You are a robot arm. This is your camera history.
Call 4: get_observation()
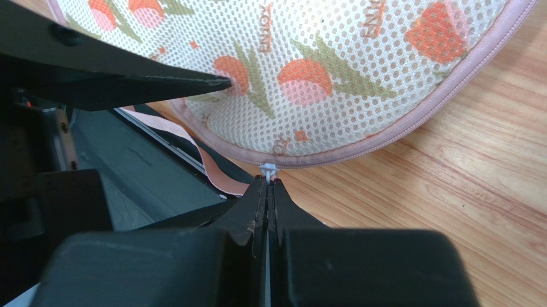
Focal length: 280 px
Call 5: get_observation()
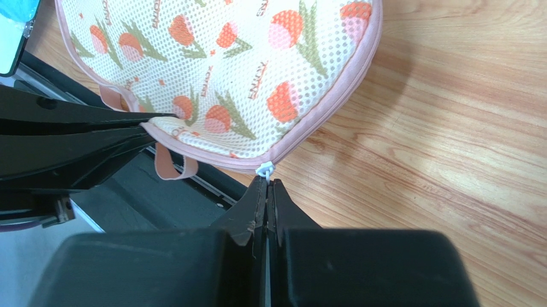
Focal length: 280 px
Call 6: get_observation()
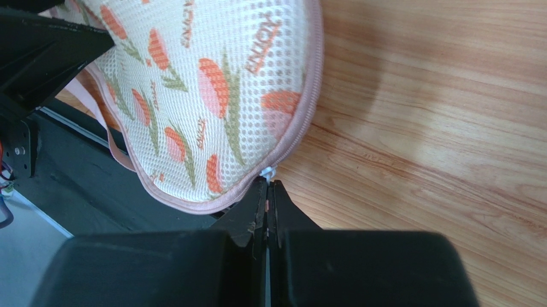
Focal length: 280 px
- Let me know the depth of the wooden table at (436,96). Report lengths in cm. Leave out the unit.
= 13.8
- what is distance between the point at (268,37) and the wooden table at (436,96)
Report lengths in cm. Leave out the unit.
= 8.9
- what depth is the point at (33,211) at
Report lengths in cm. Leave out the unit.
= 34.7
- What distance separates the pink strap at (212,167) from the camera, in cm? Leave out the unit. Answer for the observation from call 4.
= 21.3
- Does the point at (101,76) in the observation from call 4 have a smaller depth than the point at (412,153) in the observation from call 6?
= yep
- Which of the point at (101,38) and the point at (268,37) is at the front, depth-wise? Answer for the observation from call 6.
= point at (268,37)
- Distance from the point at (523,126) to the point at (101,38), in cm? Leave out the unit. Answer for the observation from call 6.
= 25.7
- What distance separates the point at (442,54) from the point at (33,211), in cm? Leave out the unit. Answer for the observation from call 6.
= 45.8
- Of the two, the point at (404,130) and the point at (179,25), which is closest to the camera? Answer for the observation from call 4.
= point at (404,130)
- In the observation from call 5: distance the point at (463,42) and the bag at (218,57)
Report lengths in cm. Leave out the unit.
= 14.6
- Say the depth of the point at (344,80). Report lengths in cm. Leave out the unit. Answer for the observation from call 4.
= 12.4
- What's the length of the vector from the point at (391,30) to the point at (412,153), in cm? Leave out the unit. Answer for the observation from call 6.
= 6.6
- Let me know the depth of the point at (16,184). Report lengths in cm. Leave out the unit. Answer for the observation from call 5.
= 13.6
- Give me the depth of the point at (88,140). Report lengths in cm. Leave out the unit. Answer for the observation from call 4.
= 28.5
